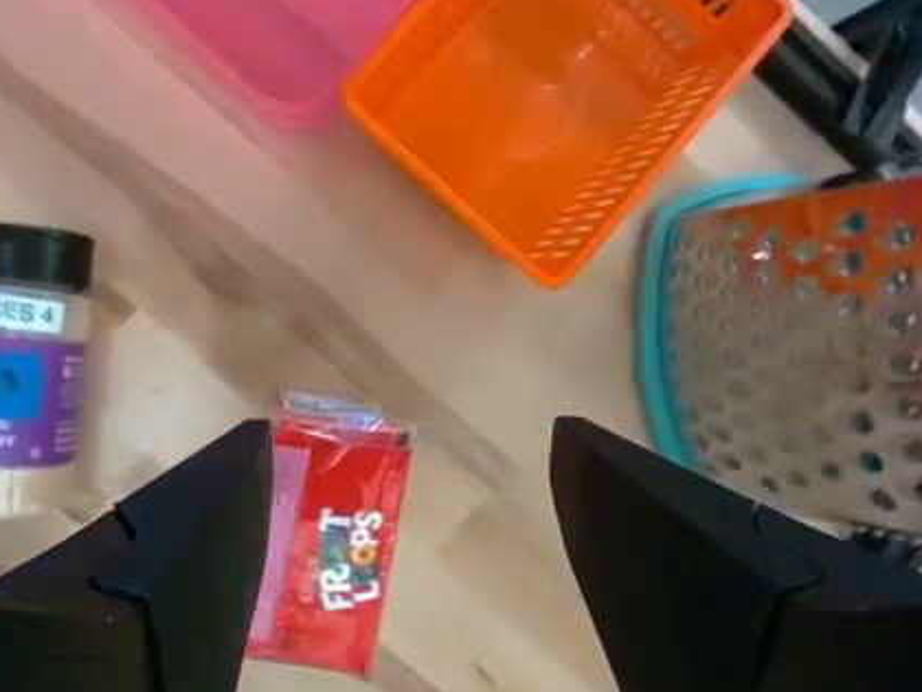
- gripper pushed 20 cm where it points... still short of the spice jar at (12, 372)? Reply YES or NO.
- NO
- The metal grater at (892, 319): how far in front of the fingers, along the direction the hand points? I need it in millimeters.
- 102 mm
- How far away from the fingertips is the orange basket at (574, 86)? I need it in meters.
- 0.27 m
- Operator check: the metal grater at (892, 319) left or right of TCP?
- right
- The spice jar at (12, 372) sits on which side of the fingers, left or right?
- left
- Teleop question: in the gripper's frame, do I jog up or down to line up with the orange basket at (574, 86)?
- up
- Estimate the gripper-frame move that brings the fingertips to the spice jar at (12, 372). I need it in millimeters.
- 139 mm to the left, 49 mm down, 145 mm forward
